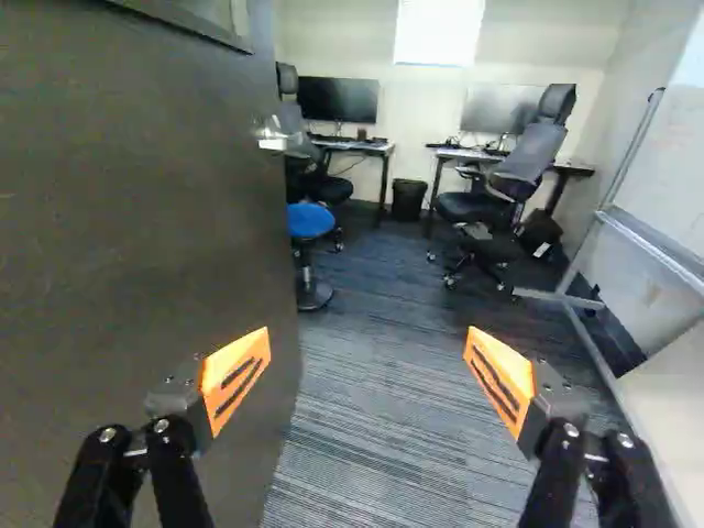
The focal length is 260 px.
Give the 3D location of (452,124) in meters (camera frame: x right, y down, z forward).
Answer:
(0.889, -1.473, 2.547)

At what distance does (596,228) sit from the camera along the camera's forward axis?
4.700 ft

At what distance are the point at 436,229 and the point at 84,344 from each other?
2.755m

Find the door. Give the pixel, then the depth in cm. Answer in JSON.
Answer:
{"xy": [133, 253], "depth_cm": 29.2}

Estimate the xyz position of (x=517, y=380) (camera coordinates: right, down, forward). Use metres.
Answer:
(0.076, 0.051, 0.127)

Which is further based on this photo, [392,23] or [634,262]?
[392,23]

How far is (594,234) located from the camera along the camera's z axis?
145.6 cm

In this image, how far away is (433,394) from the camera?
3.816ft

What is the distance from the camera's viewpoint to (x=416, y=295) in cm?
177.0

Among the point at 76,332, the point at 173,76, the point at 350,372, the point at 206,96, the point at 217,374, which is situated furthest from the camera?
the point at 350,372

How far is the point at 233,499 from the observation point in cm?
59.5

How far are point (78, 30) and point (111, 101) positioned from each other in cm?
5.7

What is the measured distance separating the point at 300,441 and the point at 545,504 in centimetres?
108.8

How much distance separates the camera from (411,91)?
2.492m

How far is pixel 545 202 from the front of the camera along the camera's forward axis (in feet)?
8.537

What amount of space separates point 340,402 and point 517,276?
5.628 feet

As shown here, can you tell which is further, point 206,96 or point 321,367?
point 321,367

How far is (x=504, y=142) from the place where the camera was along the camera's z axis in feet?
8.069
